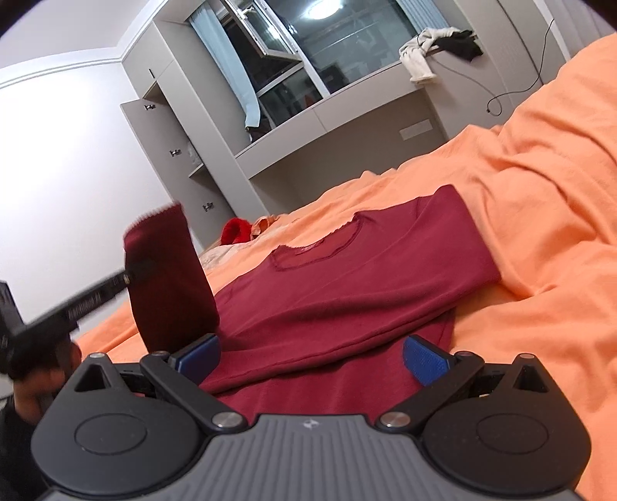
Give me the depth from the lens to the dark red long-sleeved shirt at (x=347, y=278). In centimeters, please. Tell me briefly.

Somewhere near 29.6 centimetres.

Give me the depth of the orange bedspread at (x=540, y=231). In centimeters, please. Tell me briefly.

Somewhere near 19.0 centimetres.

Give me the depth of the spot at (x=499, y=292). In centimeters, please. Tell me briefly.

Somewhere near 18.1 centimetres.

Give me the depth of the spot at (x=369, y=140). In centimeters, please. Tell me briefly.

Somewhere near 204.9 centimetres.

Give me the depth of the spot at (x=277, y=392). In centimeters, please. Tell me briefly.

Somewhere near 19.7 centimetres.

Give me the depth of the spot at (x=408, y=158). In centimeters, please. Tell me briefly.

Somewhere near 201.8 centimetres.

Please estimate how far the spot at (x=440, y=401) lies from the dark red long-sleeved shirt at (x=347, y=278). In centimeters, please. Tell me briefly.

About 23.5 centimetres.

